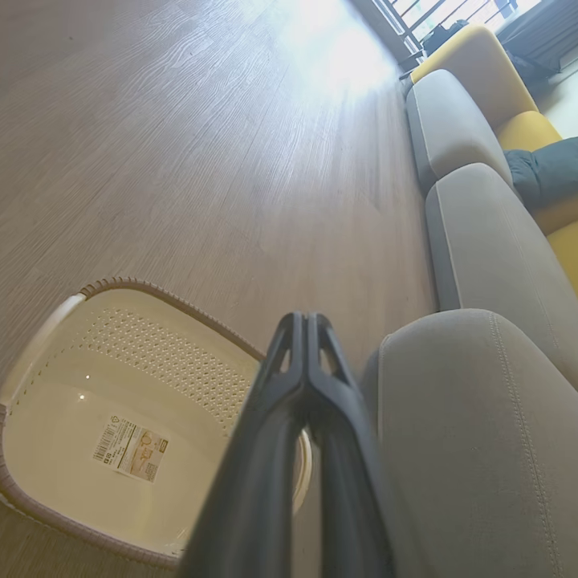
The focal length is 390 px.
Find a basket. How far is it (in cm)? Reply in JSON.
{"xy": [116, 410], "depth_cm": 46.6}
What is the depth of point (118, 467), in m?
0.439
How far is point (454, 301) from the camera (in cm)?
127.0
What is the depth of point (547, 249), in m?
1.472
